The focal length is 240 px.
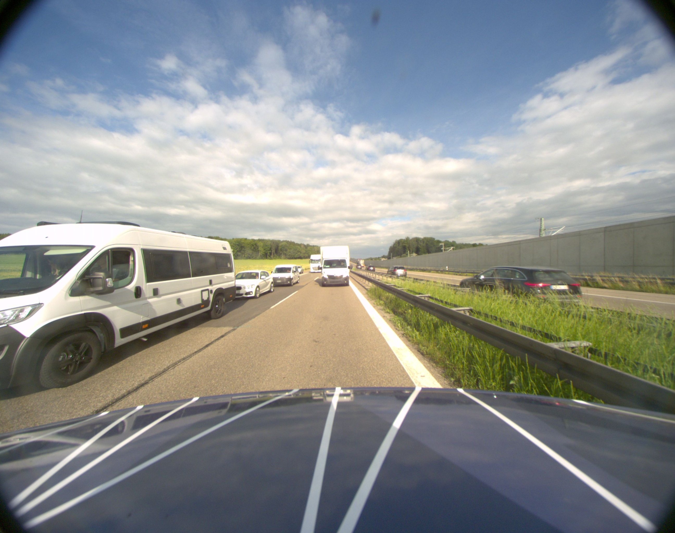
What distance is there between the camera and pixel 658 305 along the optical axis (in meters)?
4.81

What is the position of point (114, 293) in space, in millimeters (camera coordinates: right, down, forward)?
(-3760, 404, 3978)

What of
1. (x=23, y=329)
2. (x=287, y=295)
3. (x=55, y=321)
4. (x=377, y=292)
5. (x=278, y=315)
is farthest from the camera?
(x=287, y=295)

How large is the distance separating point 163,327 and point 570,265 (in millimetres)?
35053

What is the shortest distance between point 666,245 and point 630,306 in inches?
912

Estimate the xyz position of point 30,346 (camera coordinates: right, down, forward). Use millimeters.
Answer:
(-3694, 925, 2844)

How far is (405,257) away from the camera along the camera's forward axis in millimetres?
79209

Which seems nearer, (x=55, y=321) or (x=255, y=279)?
(x=55, y=321)

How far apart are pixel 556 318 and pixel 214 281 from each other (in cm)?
794

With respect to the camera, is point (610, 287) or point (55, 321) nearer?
point (55, 321)

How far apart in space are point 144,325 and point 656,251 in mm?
31772

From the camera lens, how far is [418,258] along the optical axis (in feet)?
227

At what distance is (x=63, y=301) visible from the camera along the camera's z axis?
10.6 ft

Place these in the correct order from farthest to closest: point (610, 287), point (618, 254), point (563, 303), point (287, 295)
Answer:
point (618, 254) > point (287, 295) > point (610, 287) > point (563, 303)

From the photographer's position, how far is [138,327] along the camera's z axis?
4.38 meters

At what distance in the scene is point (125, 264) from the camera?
14.0ft

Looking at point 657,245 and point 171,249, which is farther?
point 657,245

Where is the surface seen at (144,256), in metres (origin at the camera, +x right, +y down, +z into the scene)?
(-3.81, -0.25, 4.65)

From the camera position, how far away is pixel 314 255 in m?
51.1

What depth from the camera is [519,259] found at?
32426 millimetres

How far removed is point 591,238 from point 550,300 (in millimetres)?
28025

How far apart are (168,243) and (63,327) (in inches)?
103

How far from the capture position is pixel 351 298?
1154cm
